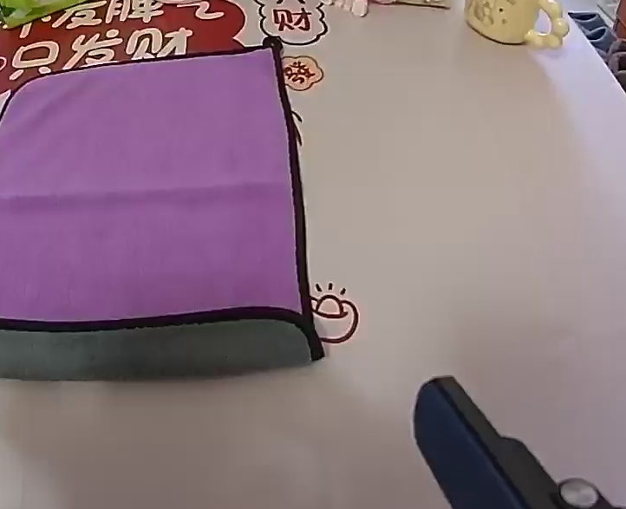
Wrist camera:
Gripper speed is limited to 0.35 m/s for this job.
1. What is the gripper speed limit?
The gripper speed limit is 0.35 m/s.
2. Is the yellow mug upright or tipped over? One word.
Upright
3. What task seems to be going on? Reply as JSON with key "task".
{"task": "handling or folding a purple and grey cloth on a table"}
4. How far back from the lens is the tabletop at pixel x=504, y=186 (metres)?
0.455 meters
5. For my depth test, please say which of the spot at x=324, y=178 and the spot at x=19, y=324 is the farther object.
the spot at x=324, y=178
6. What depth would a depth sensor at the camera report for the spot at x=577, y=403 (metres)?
0.353 meters
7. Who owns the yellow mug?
Can't tell from the photo.
